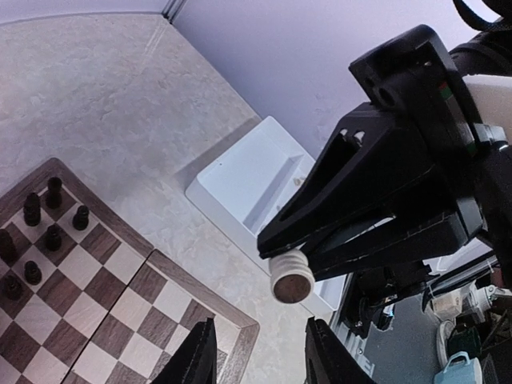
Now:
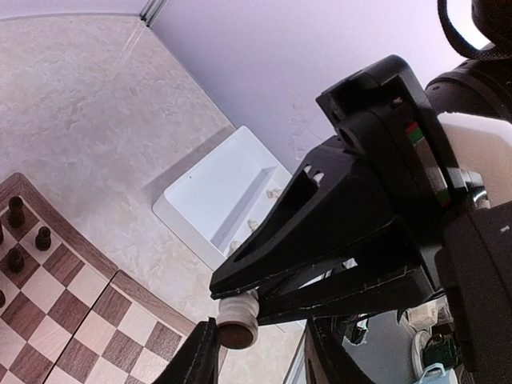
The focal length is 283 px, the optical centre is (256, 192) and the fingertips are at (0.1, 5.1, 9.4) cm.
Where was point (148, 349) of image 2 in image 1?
[182, 325]
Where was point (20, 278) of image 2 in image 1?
[57, 255]
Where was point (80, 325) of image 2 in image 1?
[116, 301]
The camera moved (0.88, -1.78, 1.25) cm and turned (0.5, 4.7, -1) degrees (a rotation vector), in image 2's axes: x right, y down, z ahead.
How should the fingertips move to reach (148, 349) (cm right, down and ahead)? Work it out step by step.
In image 1: (182, 325)
Lens distortion: too large to triangulate
Depth by eye ≈ 21.7 cm
Right of the camera ≈ -9.9 cm
Down from the camera ≈ 14.2 cm
From the fingertips = (right, down, depth) - fingertips = (-9.9, 14.2, 21.7) - (0.1, 5.1, 9.4) = (-10.0, 9.1, 12.3) cm
Between the fingers? no
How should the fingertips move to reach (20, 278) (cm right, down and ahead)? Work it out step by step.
In image 1: (57, 255)
Lens distortion: too large to triangulate
Depth by eye ≈ 16.9 cm
Right of the camera ≈ -19.6 cm
Down from the camera ≈ 7.1 cm
From the fingertips = (right, down, depth) - fingertips = (-19.6, 7.1, 16.9) - (0.1, 5.1, 9.4) = (-19.7, 2.0, 7.5) cm
Between the fingers? no
